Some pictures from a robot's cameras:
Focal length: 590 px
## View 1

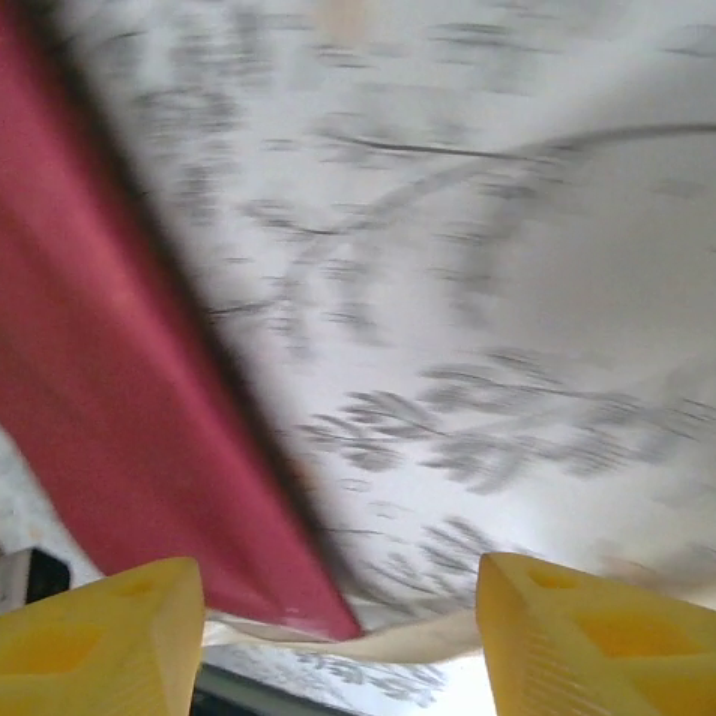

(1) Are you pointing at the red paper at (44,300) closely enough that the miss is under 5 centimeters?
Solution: No.
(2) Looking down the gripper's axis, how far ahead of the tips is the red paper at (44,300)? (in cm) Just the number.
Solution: 10.8
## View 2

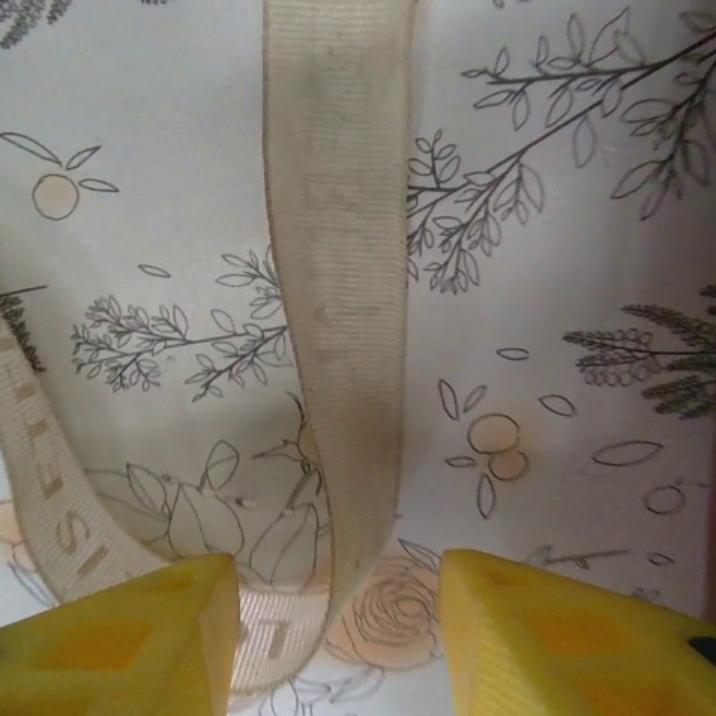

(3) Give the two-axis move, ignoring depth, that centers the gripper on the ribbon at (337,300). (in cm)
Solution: left: 0.0, up: 3.8
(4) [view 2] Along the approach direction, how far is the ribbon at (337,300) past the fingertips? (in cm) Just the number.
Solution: 2.6
